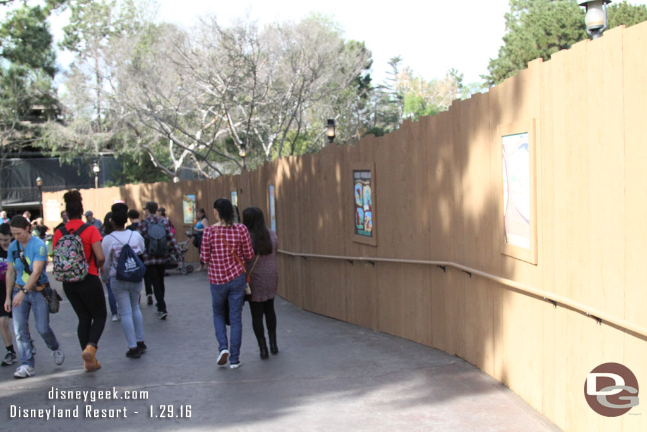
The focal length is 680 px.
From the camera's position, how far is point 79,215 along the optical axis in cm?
748

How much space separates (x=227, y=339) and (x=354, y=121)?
3596cm

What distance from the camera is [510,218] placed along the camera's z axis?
5770mm

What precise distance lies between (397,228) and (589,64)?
168 inches

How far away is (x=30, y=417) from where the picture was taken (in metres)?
5.91

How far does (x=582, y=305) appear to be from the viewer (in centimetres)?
452

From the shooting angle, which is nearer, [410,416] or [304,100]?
[410,416]

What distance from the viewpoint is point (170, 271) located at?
19.8 metres

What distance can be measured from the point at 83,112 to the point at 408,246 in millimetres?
39919

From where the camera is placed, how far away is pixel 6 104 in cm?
4306

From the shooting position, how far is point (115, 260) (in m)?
8.34

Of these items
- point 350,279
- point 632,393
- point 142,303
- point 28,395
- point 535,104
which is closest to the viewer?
point 632,393

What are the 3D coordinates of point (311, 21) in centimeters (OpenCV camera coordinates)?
(-61, -968, 3397)

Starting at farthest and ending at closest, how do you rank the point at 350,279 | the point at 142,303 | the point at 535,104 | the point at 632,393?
the point at 142,303 > the point at 350,279 > the point at 535,104 > the point at 632,393

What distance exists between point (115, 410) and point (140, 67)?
3108cm

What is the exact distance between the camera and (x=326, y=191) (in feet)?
34.8

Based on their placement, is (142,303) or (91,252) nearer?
(91,252)

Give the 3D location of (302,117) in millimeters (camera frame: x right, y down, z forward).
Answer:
(-1122, -5384, 37312)

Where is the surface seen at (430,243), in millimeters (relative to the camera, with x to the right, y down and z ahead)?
(1205, 313, 7688)

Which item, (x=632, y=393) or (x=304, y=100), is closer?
(x=632, y=393)

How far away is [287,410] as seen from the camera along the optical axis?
5812 millimetres

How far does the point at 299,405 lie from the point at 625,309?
2933 mm

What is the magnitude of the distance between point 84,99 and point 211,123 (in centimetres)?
928
